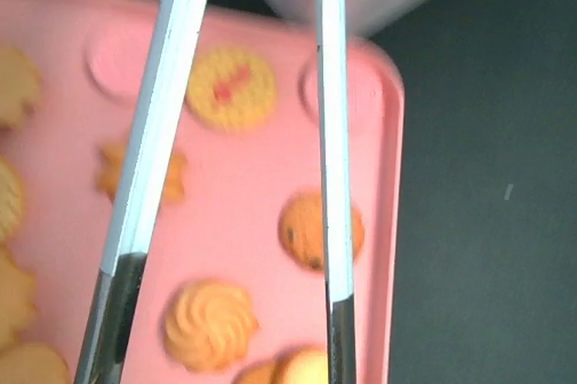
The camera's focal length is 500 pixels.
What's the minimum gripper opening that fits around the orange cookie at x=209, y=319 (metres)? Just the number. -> 0.041
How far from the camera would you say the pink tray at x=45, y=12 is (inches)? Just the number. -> 9.9
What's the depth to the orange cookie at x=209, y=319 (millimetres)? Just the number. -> 220
